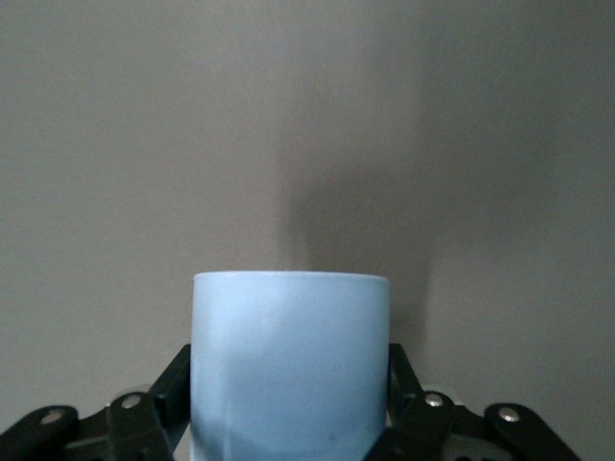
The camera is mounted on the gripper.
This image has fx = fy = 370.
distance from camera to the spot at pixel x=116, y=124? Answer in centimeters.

23.1

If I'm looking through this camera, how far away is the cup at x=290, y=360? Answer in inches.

4.0

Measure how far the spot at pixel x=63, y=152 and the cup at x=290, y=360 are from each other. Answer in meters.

0.220

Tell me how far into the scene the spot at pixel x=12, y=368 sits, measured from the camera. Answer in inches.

9.9

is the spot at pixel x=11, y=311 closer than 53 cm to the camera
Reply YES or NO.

YES.

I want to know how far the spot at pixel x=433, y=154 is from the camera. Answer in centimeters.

21.7

